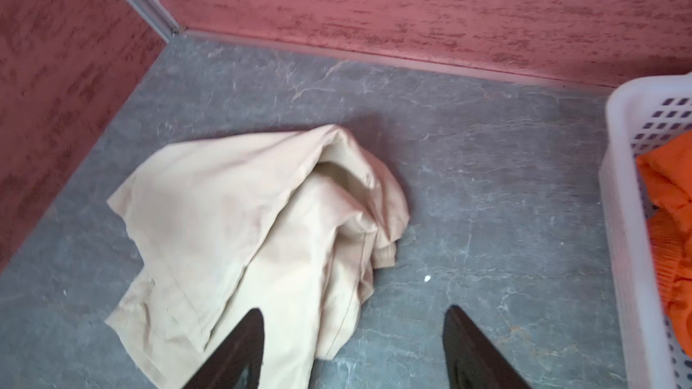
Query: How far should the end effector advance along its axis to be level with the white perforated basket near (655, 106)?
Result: around 0.185 m
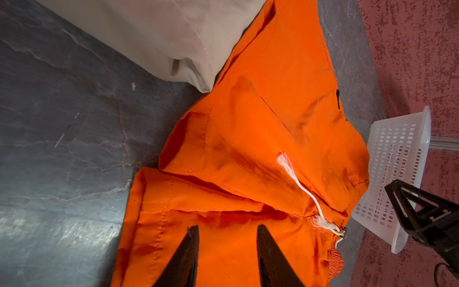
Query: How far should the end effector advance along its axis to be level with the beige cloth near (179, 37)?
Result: around 0.060 m
